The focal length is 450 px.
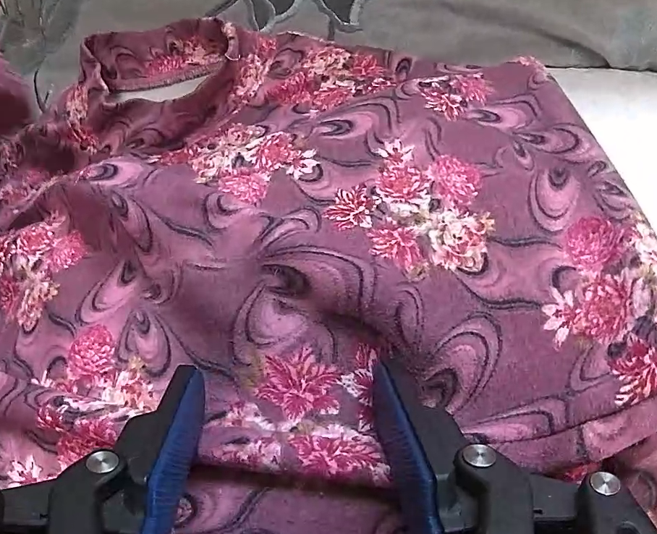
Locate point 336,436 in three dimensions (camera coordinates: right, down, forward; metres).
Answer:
(0.003, 0.043, 0.107)

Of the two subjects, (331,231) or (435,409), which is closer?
(435,409)

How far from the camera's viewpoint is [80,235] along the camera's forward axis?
0.558ft

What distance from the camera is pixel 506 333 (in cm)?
11.1

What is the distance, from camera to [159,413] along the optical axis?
0.303ft

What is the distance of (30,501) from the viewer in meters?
0.062

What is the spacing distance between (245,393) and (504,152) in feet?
0.408

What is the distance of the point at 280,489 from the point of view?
0.334ft

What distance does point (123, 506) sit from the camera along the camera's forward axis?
0.216 feet

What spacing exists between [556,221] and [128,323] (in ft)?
0.481

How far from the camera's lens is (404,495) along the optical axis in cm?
8.4

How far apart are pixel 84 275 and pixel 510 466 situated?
159 millimetres

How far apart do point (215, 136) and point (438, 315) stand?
154 mm

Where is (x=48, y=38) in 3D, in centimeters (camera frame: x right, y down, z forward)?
(-21.5, -18.0, 26.3)

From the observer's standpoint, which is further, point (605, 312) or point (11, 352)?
point (11, 352)

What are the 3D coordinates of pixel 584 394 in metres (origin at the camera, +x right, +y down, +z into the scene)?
(0.065, 0.032, 0.095)

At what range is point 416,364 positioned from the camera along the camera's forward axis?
11.5 cm

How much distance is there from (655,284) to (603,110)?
12.5 cm

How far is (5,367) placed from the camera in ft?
0.438

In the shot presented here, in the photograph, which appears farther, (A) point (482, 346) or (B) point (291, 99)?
(B) point (291, 99)

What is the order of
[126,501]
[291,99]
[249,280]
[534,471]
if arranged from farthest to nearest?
1. [291,99]
2. [249,280]
3. [534,471]
4. [126,501]

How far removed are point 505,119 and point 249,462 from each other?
157 millimetres

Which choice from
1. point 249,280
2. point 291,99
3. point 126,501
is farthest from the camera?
point 291,99
